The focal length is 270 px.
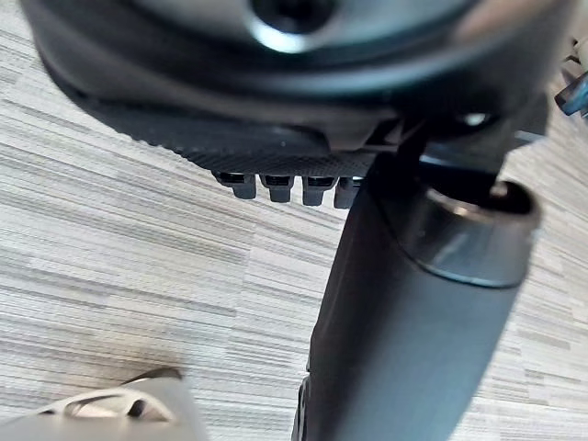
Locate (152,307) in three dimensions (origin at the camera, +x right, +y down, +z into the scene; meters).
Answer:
(-0.292, 0.137, 0.519)

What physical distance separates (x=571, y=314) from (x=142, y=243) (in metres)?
1.558

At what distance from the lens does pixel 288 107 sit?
43 mm

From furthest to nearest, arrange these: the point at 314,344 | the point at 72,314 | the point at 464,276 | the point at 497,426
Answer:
1. the point at 497,426
2. the point at 72,314
3. the point at 314,344
4. the point at 464,276

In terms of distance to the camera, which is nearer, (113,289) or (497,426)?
(113,289)

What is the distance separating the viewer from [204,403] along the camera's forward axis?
1.658ft

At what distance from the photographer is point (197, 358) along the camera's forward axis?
0.523 meters

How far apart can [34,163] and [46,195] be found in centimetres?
7.0

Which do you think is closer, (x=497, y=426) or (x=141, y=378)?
(x=141, y=378)

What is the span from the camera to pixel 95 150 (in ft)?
1.848

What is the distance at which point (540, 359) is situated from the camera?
0.944m

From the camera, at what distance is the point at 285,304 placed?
628 mm

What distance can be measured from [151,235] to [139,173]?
143 millimetres

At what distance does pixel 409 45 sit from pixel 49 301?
63.4 cm

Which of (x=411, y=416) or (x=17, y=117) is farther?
(x=17, y=117)

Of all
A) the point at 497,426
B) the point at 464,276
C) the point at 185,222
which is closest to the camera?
the point at 464,276

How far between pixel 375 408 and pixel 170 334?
0.553 meters

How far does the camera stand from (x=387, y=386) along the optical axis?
0.056 m

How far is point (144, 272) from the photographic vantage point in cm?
53.1

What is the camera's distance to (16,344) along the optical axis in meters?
0.426

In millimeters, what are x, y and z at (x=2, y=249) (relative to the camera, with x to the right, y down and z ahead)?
(-519, 24, 454)

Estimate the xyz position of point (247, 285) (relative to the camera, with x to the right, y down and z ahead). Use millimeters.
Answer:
(-132, 111, 606)

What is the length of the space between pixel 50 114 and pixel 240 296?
1.759 ft
